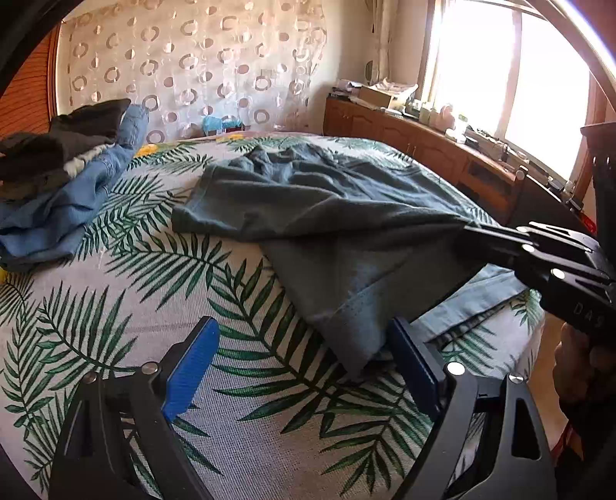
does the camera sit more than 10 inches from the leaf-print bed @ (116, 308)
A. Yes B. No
B
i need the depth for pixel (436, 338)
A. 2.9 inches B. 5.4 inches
B
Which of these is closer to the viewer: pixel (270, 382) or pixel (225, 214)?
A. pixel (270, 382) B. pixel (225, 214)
A
